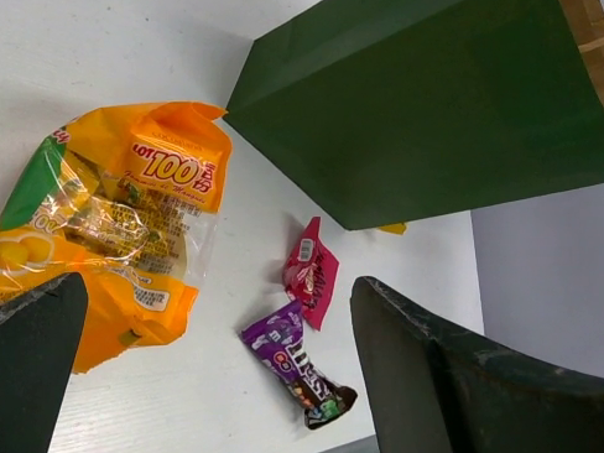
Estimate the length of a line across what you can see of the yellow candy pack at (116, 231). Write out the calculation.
Actual size ~ 11.3 cm
Edges: (9, 199), (207, 258)
Size in pixels = sqrt((207 - 9)**2 + (258 - 199)**2) = 207 px
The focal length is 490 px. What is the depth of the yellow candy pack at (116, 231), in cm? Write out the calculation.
Depth = focal length * actual size / size in pixels = 490 * 11.3 / 207 = 26.7 cm
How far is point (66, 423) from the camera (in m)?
0.319
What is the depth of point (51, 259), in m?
0.245
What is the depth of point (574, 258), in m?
0.744
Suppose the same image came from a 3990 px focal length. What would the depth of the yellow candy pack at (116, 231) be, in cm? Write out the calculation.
Depth = focal length * actual size / size in pixels = 3990 * 11.3 / 207 = 217.8 cm
